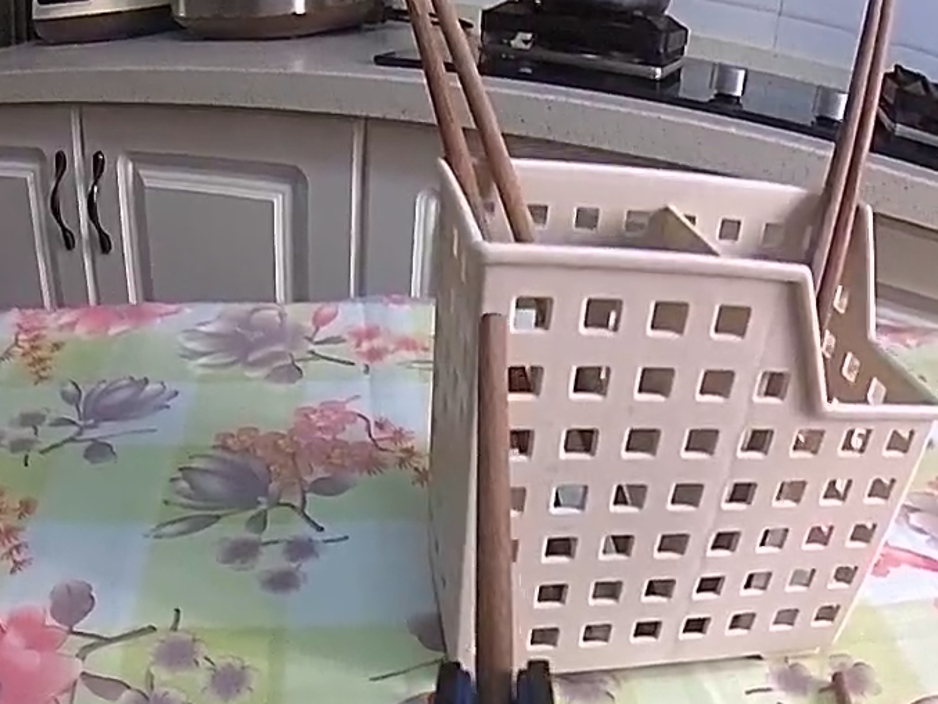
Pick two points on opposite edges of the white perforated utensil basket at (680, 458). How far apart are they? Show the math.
True span ~ 16.1 cm
Edge pixels: (679, 660), (693, 171)
Span in pixels = sqrt((693 - 679)**2 + (660 - 171)**2) = 489 px
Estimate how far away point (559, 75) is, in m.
0.780
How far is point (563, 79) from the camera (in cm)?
76.8
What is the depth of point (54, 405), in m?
0.392
